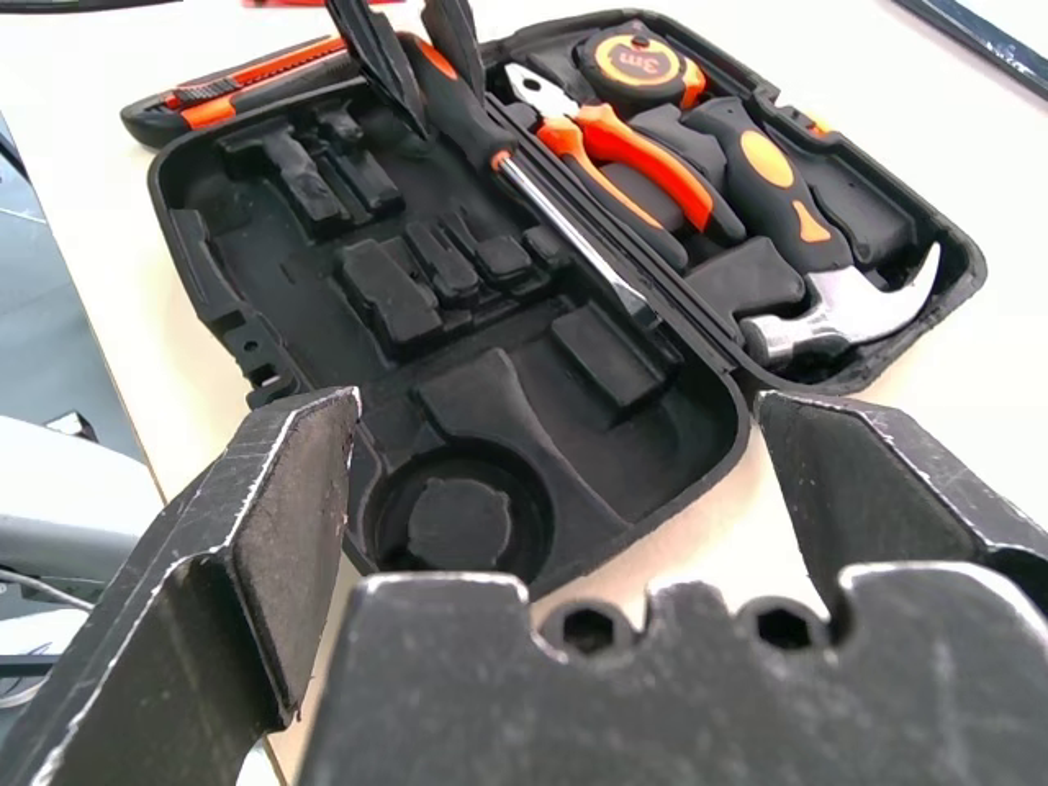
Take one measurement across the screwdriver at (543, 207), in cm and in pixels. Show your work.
True size ≈ 15.3 cm
Opposite edges: (406, 52), (649, 327)
Size in the image = √((649 - 406)² + (327 - 52)²) = 367 px
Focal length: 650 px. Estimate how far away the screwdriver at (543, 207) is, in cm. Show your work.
Depth = focal length · true size / size in the image = 650 · 15.3 / 367 = 27.1 cm
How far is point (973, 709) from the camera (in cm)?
4.2
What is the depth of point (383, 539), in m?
0.199
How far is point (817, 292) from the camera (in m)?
0.260
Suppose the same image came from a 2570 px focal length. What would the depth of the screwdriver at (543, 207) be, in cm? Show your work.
Depth = focal length · true size / size in the image = 2570 · 15.3 / 367 = 107.1 cm
